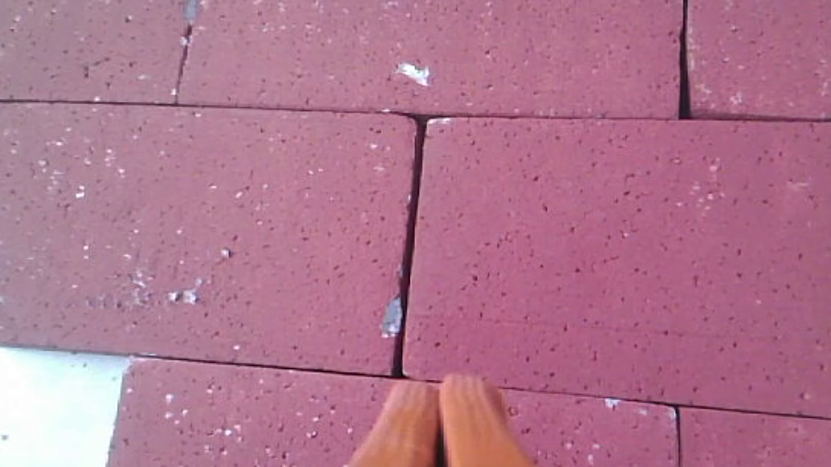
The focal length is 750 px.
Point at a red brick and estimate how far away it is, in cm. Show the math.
Location: (534, 6)
Edge pixels: (201, 2), (680, 9)
Apparent size = √((680 - 201)² + (9 - 2)²) = 479 px
Real size ≈ 23.4 cm
Distance = focal length × real size / apparent size = 750 × 23.4 / 479 = 36.6 cm
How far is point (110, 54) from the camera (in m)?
0.385
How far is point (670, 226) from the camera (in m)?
0.313
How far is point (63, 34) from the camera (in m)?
0.393
